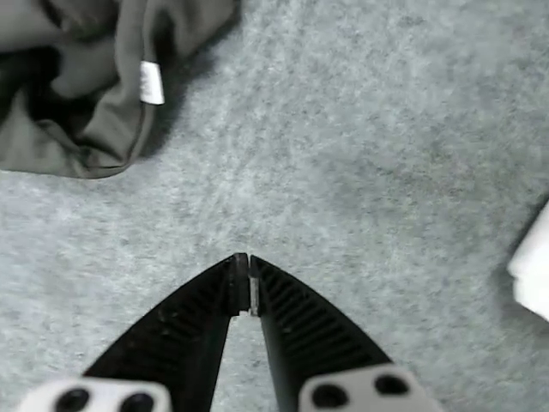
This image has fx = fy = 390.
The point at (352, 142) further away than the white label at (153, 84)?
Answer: Yes.
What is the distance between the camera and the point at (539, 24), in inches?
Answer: Approximately 6.7 in.
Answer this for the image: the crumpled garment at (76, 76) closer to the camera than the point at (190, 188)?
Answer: Yes.
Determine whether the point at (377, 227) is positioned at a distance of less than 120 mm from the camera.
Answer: No.
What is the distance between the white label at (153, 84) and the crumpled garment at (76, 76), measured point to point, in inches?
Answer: Approximately 1.7 in.
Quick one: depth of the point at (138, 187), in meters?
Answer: Approximately 0.193 m.
